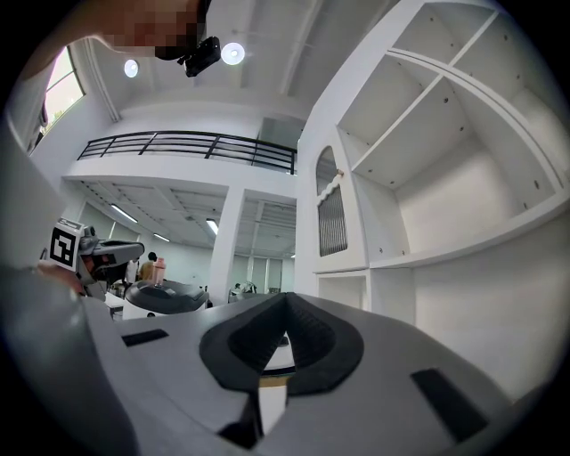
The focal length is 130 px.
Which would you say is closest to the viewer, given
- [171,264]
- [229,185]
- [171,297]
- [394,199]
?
[394,199]

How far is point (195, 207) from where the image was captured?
272.6 centimetres

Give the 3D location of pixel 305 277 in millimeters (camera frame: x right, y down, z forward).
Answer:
(189, 500, 1243)

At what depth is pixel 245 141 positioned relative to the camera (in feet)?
7.586

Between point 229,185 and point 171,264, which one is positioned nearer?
point 229,185

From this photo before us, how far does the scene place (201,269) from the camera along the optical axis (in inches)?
184.58

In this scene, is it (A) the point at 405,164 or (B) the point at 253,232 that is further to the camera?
(B) the point at 253,232

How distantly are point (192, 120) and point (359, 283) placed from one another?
428.4 cm

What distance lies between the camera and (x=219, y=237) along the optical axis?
1457 mm

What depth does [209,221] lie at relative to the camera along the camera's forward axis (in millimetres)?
2702

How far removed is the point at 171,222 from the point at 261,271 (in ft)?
11.575

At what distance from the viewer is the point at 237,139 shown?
2.267m

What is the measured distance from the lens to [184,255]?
15.203 ft

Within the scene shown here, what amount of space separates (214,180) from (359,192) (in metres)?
1.854

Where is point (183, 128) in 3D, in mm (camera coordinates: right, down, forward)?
(-2396, -2275, 2264)

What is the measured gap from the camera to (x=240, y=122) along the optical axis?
2.760 m

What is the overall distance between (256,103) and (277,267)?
5371 millimetres

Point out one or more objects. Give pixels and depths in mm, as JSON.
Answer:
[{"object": "door", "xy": [331, 214], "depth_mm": 503}]
